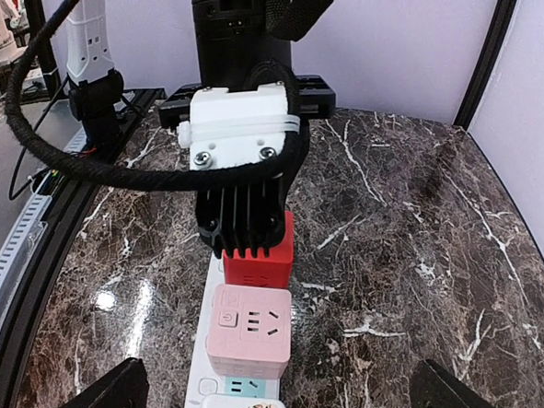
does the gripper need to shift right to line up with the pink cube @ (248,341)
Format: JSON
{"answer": false}

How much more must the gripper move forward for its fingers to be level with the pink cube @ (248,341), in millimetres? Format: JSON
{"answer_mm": 92}

